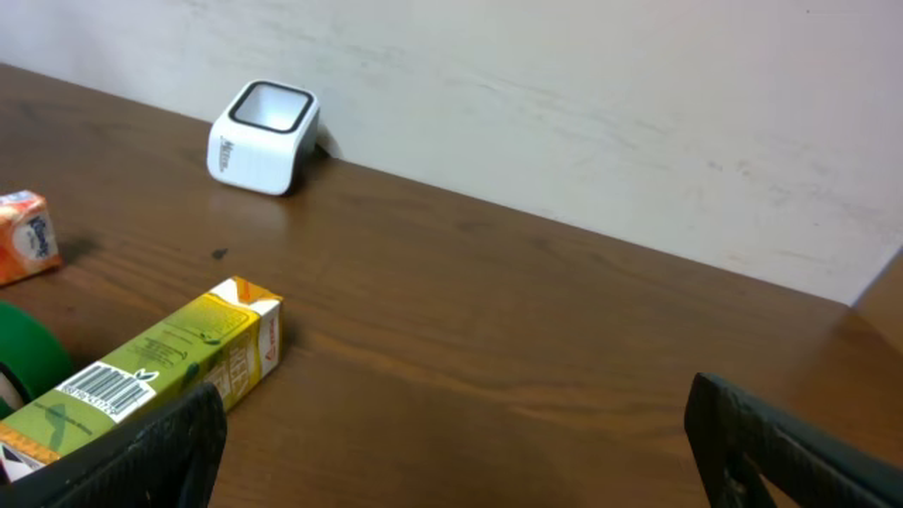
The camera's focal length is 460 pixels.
Q: Determine whether the gripper lies to the right or left of the barcode in image coordinates.
A: right
Q: Tell me: right or left, which direction moves the gripper toward the green packet?
A: left
